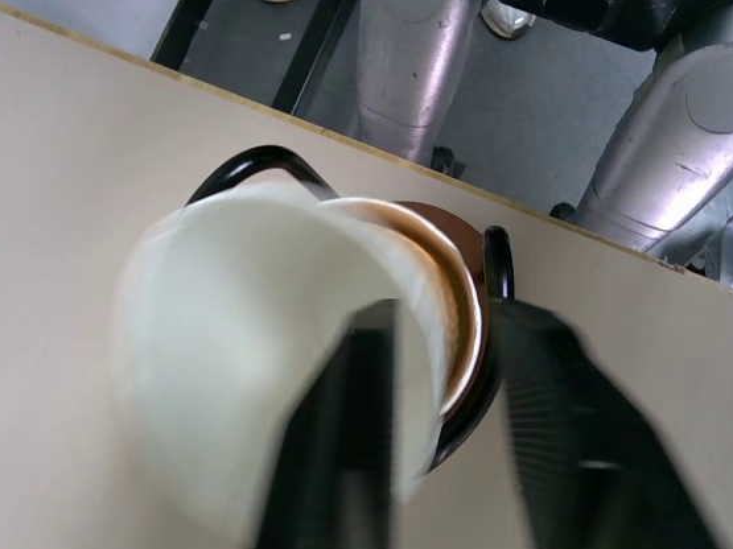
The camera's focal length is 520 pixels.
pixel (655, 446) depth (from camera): 2.5 inches
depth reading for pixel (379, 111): 19.6 inches
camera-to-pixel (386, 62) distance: 17.6 inches
